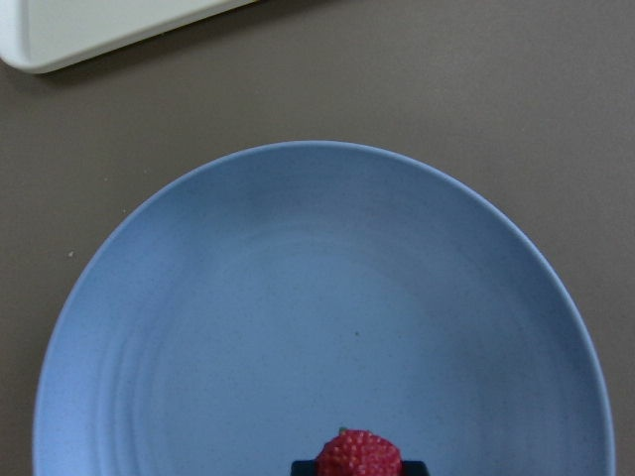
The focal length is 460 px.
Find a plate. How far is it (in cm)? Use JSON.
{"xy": [299, 288], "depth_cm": 21.1}
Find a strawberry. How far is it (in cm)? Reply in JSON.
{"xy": [359, 455], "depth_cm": 11.5}
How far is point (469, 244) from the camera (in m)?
0.187
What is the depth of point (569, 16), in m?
0.225
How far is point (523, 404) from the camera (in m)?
0.178
